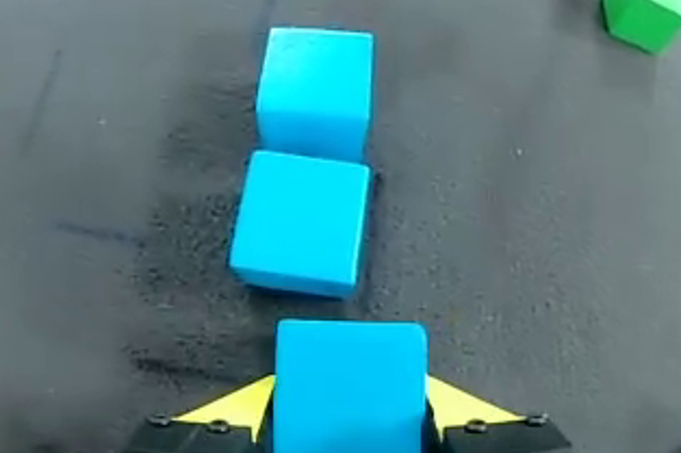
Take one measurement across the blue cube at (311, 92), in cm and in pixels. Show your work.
Actual span ≈ 3.0 cm
Edge pixels: (258, 87), (370, 98)
Apparent span = √((370 - 258)² + (98 - 87)²) = 113 px
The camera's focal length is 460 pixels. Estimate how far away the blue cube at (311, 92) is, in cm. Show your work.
Depth = focal length · actual span / apparent span = 460 · 3.0 / 113 = 12.2 cm
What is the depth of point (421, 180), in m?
0.146
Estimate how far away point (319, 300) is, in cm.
13.2
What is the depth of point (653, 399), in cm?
12.6
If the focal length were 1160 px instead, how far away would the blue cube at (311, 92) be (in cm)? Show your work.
Depth = focal length · actual span / apparent span = 1160 · 3.0 / 113 = 30.8 cm
